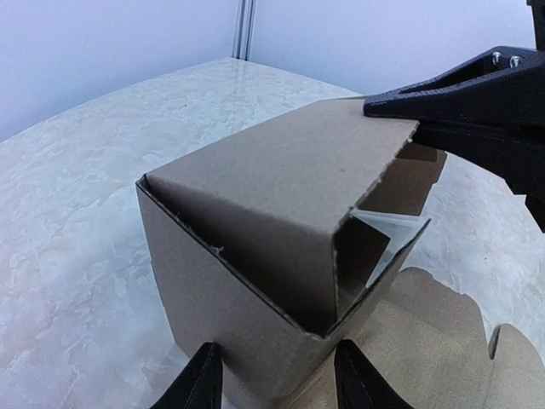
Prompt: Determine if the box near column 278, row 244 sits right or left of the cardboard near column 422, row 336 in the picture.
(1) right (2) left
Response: 2

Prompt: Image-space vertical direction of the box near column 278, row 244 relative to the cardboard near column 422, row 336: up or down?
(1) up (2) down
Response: 1

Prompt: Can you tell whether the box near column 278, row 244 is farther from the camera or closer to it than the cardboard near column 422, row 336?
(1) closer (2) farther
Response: 1

